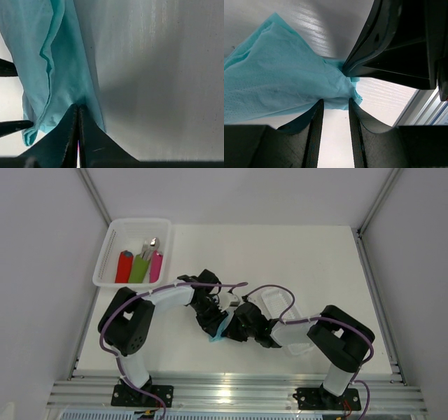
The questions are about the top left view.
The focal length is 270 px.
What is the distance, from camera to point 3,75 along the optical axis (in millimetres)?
152

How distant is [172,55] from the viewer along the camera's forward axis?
11.2cm

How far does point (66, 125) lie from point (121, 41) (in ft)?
0.15

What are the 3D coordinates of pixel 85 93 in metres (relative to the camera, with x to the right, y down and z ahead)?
(-0.015, 0.005, 0.145)

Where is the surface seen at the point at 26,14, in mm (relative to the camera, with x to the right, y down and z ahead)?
(-41, -33, 126)

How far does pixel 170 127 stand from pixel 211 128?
0.02 meters

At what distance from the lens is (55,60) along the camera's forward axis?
143 millimetres

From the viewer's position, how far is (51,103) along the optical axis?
0.15 metres

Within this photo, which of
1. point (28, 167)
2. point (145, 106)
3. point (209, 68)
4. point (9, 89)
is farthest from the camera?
point (9, 89)

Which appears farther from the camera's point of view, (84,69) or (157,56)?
(84,69)

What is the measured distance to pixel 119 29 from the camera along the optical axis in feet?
0.40

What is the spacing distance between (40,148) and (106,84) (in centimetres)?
6.0

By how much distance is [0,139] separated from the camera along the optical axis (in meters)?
0.24

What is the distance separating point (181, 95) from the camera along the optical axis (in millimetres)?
116

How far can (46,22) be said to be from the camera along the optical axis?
0.415 ft

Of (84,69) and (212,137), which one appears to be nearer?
(212,137)

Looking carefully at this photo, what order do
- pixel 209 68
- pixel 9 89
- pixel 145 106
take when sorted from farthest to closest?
pixel 9 89
pixel 145 106
pixel 209 68

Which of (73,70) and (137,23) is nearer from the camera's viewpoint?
(137,23)

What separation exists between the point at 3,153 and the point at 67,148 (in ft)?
0.61

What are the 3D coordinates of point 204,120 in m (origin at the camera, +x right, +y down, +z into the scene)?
(0.037, 0.015, 0.114)

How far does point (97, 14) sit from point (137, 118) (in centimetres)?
5.4

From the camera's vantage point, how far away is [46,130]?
16.6 cm

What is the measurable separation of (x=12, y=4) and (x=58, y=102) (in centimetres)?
5.8
